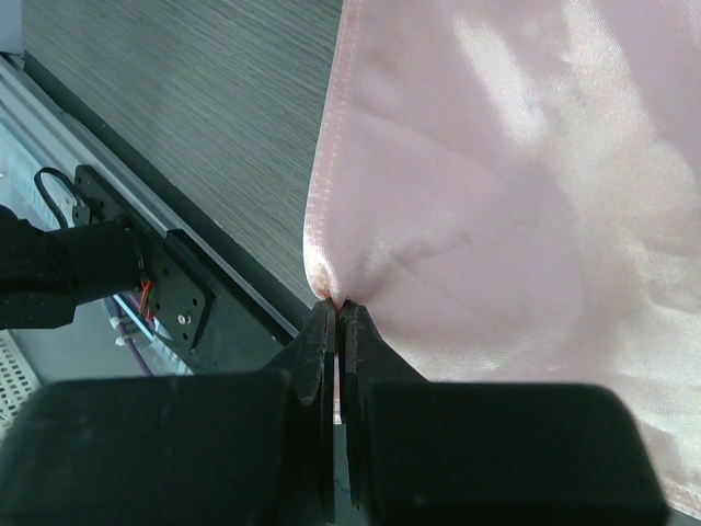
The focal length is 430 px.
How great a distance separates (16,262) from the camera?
275 mm

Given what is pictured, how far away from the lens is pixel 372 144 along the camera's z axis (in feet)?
0.646

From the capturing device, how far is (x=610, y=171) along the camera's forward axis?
0.166m

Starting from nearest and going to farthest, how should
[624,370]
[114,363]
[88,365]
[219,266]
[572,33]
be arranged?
[572,33]
[624,370]
[219,266]
[114,363]
[88,365]

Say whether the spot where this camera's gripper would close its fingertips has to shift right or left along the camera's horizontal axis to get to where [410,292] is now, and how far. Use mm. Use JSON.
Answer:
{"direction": "right", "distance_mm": 31}

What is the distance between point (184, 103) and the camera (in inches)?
11.94

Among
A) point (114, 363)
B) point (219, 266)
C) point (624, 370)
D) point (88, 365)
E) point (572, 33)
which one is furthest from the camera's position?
point (88, 365)

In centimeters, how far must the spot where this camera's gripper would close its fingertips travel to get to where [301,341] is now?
4.5

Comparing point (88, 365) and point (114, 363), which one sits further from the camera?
point (88, 365)

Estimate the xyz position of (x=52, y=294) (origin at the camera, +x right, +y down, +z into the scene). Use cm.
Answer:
(-20.5, 2.2, 29.0)

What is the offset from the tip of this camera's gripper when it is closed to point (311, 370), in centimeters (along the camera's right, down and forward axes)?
(-0.5, 0.4, -6.4)

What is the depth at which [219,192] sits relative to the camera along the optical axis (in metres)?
0.305

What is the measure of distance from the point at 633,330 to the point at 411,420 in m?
0.183

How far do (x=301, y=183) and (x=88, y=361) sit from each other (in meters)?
0.415

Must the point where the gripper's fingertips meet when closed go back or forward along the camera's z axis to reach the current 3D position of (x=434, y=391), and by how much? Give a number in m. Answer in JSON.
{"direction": "back", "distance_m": 0.116}

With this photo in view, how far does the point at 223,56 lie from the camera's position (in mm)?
271

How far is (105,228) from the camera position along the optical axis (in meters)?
0.348

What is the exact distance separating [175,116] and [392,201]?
7.92 inches

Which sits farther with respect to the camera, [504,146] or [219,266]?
[219,266]

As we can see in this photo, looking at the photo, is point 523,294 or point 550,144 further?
point 523,294

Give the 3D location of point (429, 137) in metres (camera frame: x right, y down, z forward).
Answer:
(0.035, -0.057, 0.194)

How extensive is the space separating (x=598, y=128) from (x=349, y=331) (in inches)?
5.10

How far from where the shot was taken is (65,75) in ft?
1.269

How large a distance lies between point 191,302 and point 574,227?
28.0cm

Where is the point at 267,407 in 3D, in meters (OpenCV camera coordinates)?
(-0.007, 0.013, 0.037)

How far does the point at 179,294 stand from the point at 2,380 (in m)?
0.431

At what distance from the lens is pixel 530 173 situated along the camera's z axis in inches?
7.23
